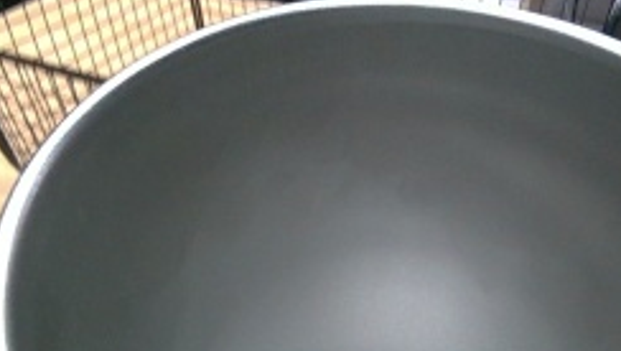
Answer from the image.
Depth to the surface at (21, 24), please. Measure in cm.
60.9 centimetres.

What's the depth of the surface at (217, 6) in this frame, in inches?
23.9 inches.

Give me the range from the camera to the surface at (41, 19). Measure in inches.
24.3 inches.

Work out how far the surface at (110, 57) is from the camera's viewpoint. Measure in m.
0.527 metres.

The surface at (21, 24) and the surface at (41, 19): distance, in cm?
2.1 centimetres.

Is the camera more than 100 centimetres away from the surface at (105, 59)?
No.

